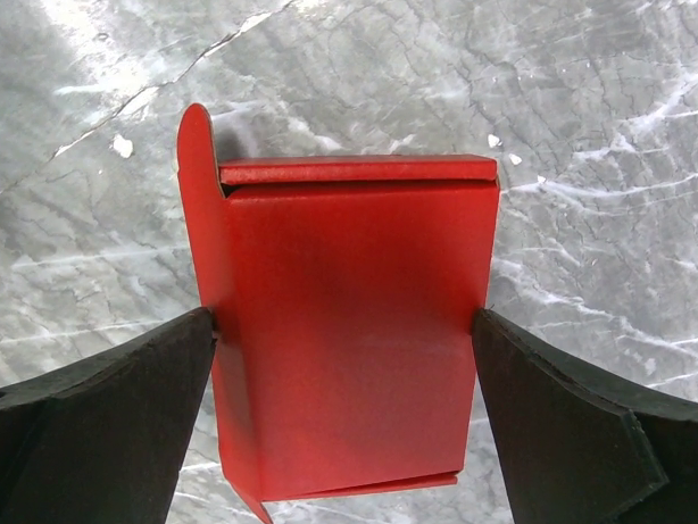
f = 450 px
The spot at pixel (x=322, y=364) is how far from the camera?
(A) 14.9 cm (B) 3.4 cm (C) 7.1 cm (D) 31.5 cm
A
Estimate depth: the spot at pixel (x=458, y=446).
(A) 17.0 cm (B) 25.2 cm
A
Depth of the spot at pixel (x=631, y=166) from the viewer?
(A) 15.9 cm (B) 27.0 cm
A
Is the spot at pixel (x=406, y=269) farther from the camera than the spot at pixel (x=144, y=293)?
(A) Yes (B) No
B
Give me the depth of the spot at pixel (x=662, y=77).
(A) 14.7 cm (B) 7.0 cm
A
Range to the spot at pixel (x=595, y=105)?
(A) 42.5 cm (B) 71.8 cm (C) 25.2 cm (D) 14.9 cm
D
The spot at pixel (x=144, y=293) and the spot at pixel (x=631, y=166): distance?
(A) 18.3 cm (B) 29.7 cm
A
